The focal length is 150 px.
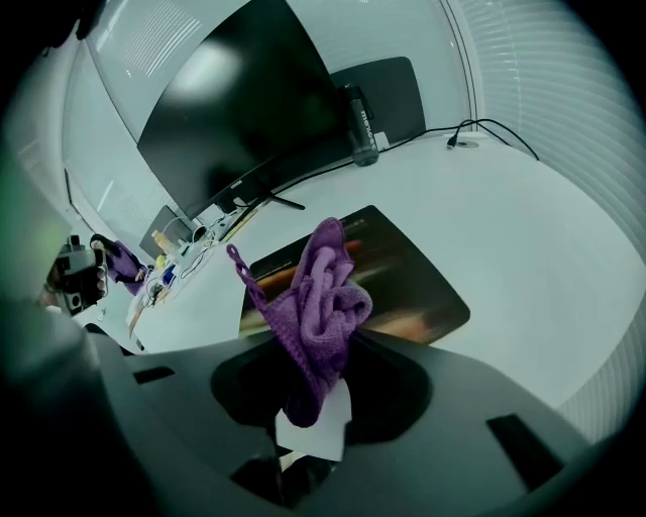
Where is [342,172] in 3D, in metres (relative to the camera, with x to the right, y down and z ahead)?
(0.053, -0.231, 0.392)

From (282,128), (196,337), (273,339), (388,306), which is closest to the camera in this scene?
(273,339)

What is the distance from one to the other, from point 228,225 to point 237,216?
0.062 m

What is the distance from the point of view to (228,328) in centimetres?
19.2

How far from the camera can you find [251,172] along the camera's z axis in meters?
0.329

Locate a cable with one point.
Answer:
[486, 120]

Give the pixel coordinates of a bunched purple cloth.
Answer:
(321, 297)

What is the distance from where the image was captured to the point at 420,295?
12.6cm

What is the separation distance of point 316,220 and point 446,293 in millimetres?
228

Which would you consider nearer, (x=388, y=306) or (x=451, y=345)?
(x=451, y=345)

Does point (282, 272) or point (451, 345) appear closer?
point (451, 345)

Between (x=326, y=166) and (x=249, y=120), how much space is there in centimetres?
26.9

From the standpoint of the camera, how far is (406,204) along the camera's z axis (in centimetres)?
21.0

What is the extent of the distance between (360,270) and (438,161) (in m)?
0.317

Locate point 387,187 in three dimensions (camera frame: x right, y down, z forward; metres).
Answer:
(0.118, -0.127, 0.260)

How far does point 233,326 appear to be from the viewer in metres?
0.190

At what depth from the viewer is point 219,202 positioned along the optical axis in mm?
548

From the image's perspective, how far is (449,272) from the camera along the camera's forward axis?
4.94 inches

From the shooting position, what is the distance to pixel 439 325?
0.102m
